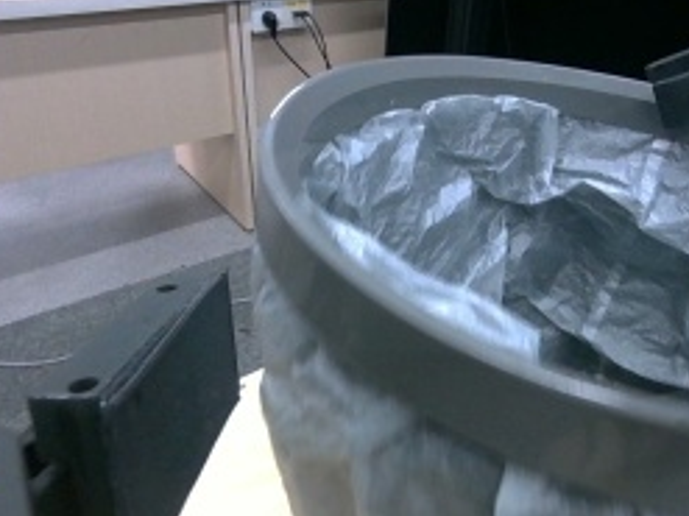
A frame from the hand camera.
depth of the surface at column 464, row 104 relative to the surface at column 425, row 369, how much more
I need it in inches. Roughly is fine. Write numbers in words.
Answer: six inches
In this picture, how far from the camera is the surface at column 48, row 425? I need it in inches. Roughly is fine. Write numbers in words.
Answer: three inches
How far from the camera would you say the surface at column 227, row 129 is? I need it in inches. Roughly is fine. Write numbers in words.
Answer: sixty-seven inches
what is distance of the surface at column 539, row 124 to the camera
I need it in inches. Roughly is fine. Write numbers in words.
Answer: twelve inches
